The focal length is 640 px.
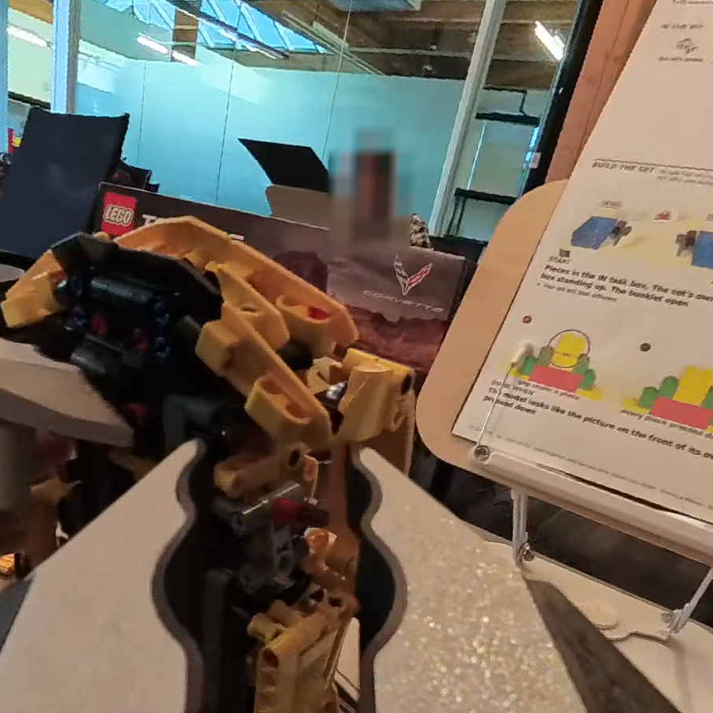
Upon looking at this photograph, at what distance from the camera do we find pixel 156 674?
0.226 feet

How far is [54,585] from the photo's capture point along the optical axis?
83 millimetres

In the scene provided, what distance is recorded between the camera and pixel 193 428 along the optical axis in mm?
157

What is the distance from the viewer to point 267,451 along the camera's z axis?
15.7 centimetres

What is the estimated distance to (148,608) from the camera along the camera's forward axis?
0.080 meters

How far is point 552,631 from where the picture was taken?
8.1cm

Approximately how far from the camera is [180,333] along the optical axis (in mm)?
151

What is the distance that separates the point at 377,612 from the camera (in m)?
0.098

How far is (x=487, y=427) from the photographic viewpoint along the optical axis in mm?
507
